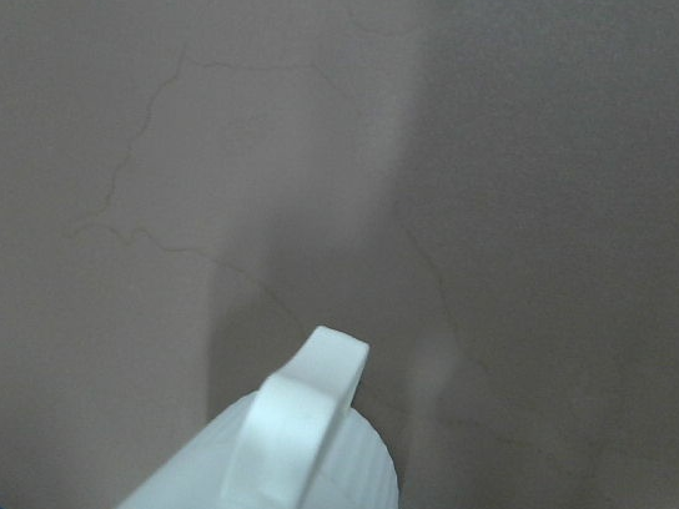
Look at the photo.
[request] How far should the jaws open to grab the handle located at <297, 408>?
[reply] 2 cm
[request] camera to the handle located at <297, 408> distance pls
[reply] 14 cm
